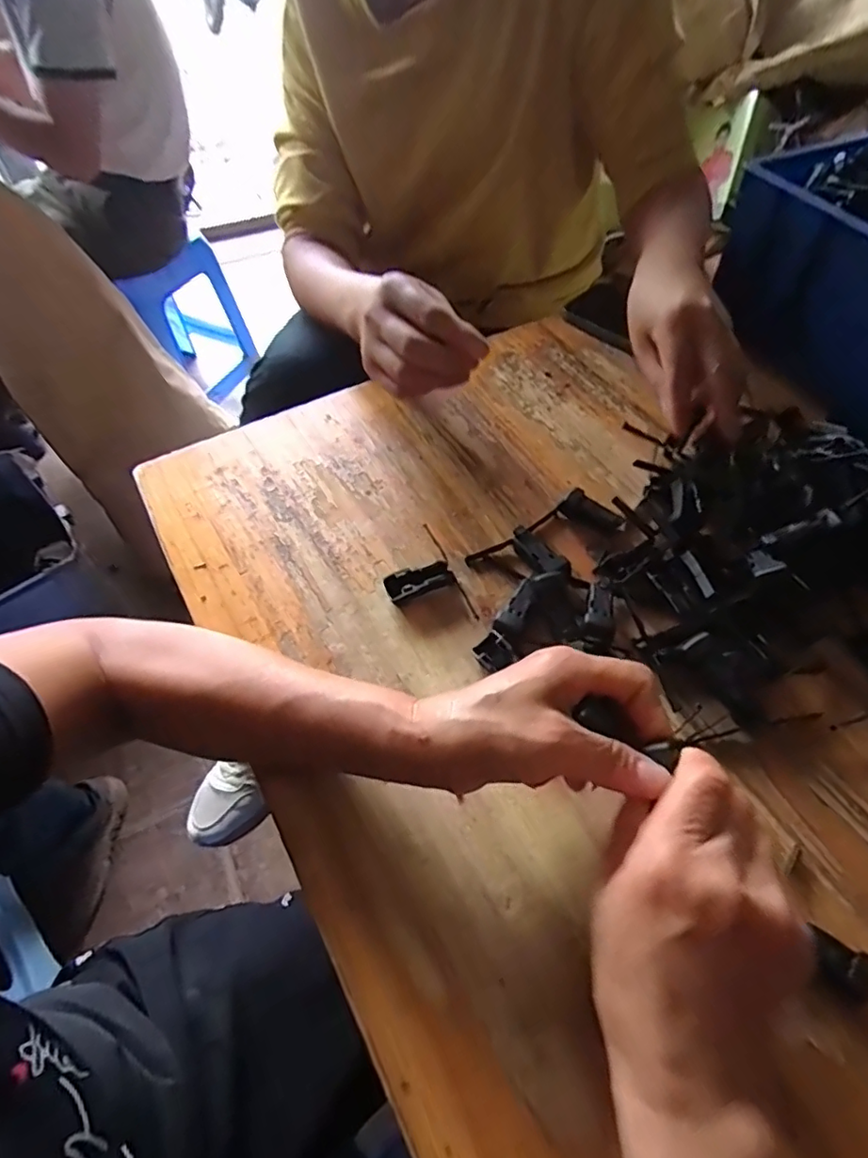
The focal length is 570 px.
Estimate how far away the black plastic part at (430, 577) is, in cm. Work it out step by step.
Opposite edges: (425, 523), (474, 618)
Physical size: about 7.3 cm
Size in pixels = sqrt((474 - 425)^2 + (618 - 523)^2) = 107 px
Depth = focal length * physical size / size in pixels = 570 * 7.3 / 107 = 38.9 cm
